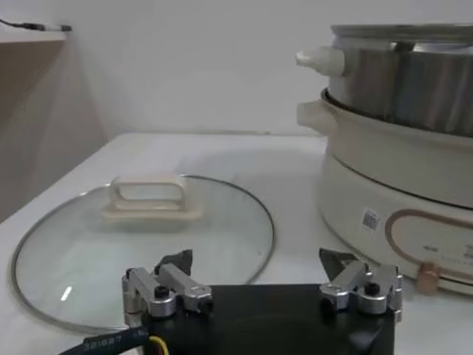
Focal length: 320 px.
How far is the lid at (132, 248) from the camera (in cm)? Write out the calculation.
Real size: about 28.4 cm
Edge pixels: (14, 291), (261, 202)
Size in the image = sqrt((261 - 14)^2 + (291 - 202)^2) = 263 px
Depth = focal length * real size / size in the image = 320 * 28.4 / 263 = 34.6 cm
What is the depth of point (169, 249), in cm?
34.7
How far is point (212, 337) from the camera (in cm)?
13.4
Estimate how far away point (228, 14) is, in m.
0.608
